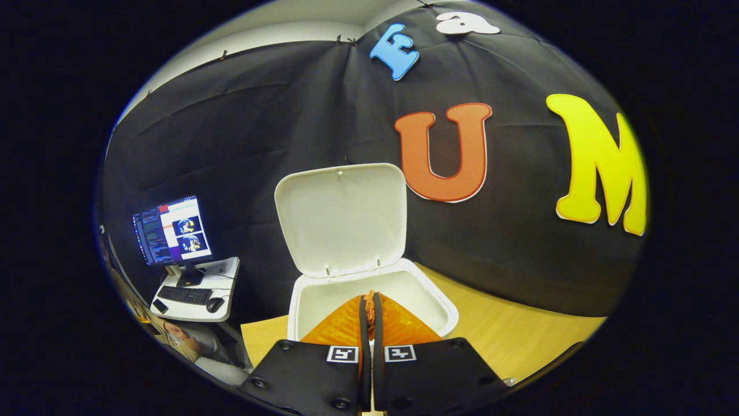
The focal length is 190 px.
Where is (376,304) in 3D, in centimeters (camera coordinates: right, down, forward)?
(0.4, 6.7, 10.8)

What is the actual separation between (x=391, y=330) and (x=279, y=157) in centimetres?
83.4

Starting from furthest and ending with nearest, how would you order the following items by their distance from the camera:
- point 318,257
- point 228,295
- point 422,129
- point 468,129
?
point 228,295, point 422,129, point 468,129, point 318,257

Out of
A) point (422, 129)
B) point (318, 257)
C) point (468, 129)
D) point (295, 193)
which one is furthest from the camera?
point (422, 129)

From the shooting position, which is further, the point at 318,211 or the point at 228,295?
the point at 228,295

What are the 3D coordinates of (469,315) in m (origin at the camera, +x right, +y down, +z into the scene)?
(0.299, 0.347, 0.421)

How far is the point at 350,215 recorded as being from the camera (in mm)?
274

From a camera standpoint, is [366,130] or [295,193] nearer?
[295,193]

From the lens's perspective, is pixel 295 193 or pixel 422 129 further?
pixel 422 129

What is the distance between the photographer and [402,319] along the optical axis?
92 mm

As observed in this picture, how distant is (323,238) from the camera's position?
0.279 meters

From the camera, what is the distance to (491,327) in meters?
0.344

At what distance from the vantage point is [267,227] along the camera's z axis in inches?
33.97

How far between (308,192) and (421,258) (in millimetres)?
520

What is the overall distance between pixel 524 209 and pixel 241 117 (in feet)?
3.897

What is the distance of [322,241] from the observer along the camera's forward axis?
0.279 metres

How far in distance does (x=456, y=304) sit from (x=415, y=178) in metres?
0.477

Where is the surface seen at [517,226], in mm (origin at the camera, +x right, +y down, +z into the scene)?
(333, 32, 324)

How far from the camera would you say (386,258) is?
0.316m

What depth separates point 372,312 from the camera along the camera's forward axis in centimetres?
10.3

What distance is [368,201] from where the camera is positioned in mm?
272

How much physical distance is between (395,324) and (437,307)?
17.0 cm

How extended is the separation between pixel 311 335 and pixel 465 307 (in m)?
0.570
